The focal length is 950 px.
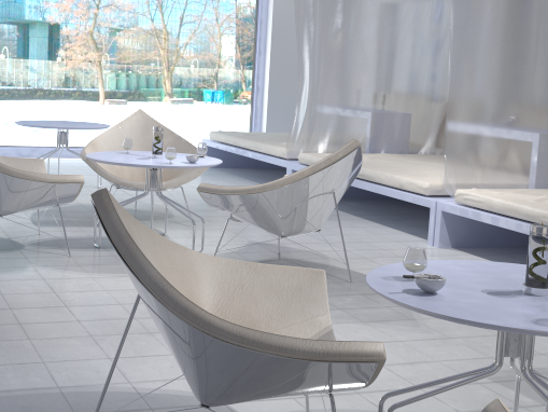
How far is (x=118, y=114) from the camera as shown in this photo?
12.3m

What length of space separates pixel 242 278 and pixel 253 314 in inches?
5.3

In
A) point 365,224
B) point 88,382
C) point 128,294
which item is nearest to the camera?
point 88,382

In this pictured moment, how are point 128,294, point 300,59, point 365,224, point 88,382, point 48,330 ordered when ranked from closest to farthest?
point 88,382 < point 48,330 < point 128,294 < point 365,224 < point 300,59

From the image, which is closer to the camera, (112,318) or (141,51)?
(112,318)

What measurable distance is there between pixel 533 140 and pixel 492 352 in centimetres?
289

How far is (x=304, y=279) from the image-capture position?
10.1ft

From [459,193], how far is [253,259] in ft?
4.78

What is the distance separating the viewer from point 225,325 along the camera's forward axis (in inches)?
89.8

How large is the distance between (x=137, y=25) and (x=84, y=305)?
8.44 meters

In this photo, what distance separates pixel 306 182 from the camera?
4.95 metres

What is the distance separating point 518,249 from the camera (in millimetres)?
6446

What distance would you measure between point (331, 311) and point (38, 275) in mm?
1498

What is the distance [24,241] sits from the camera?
565 cm

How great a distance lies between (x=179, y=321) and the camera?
232cm

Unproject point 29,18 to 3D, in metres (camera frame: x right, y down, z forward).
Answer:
(-3.04, -2.33, 11.61)

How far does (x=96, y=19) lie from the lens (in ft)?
39.2

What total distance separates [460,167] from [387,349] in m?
2.65

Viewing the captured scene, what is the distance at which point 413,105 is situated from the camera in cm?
869

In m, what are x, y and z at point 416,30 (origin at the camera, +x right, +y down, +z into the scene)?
(1.25, -1.56, 8.60)

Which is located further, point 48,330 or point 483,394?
point 48,330

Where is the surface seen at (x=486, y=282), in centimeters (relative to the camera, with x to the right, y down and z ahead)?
(60, 21, 279)

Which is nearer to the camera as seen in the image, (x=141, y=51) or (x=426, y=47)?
(x=426, y=47)
